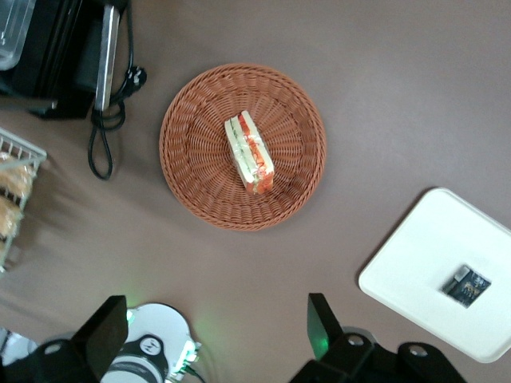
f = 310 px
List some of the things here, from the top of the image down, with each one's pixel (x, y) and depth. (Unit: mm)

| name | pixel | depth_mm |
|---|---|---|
| black appliance | [58, 61] | 454 |
| white wire basket | [21, 152] | 613 |
| wrapped sandwich | [255, 166] | 485 |
| round wicker basket | [198, 167] | 595 |
| wrapped bread | [17, 181] | 604 |
| wrapped bread | [10, 214] | 609 |
| white tray | [443, 233] | 621 |
| small dark packet | [466, 286] | 635 |

